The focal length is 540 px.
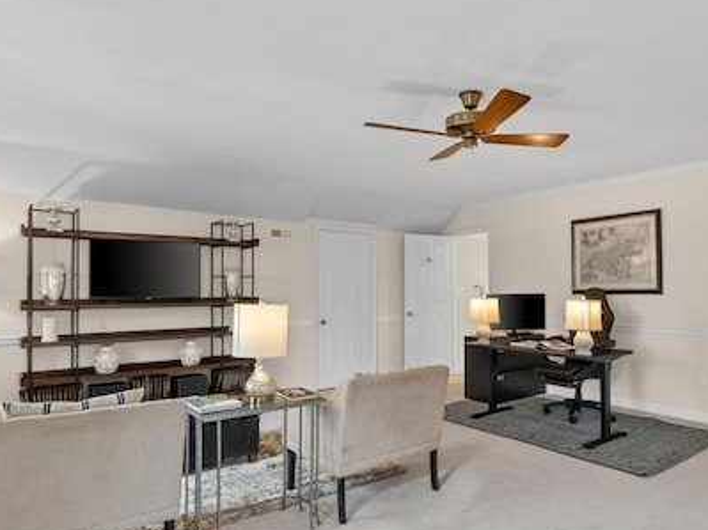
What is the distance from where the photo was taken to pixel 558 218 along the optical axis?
19.4 ft

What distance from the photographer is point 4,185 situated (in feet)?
16.9

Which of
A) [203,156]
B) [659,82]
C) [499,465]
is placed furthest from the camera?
[203,156]

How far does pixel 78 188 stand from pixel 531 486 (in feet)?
15.5

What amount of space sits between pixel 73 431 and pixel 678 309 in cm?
486

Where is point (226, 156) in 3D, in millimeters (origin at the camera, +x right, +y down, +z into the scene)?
(-1073, -935, 4925)

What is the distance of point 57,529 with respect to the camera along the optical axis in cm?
232

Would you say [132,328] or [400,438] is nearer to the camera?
[400,438]

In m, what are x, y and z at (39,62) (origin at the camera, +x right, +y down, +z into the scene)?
(-1.54, -1.01, 3.00)

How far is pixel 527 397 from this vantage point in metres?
5.75

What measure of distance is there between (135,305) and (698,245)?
217 inches

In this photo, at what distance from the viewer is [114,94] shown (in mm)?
3444

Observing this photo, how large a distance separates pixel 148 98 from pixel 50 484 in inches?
87.4

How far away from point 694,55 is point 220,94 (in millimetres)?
2611

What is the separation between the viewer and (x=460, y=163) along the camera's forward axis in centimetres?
495

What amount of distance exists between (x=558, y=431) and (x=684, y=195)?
2.53 meters

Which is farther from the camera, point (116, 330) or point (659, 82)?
point (116, 330)

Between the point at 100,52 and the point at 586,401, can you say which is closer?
the point at 100,52

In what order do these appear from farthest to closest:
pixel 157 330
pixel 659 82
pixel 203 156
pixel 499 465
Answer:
pixel 157 330 > pixel 203 156 > pixel 499 465 > pixel 659 82

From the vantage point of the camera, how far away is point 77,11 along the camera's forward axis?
2.44 m

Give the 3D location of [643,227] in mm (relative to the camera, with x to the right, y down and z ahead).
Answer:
(2907, -375, 5027)

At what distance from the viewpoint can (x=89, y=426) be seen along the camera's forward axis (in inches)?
91.2

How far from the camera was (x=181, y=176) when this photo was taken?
18.1ft
